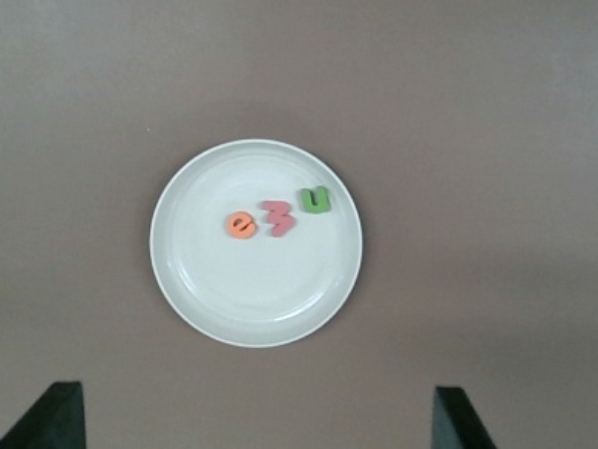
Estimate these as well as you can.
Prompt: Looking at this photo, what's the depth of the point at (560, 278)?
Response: about 582 mm

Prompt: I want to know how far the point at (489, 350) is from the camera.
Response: about 597 mm

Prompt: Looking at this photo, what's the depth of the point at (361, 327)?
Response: about 596 mm

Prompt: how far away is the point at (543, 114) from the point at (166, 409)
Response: about 474 mm

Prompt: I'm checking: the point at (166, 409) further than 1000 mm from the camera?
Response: no

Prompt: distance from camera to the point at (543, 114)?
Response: about 554 mm

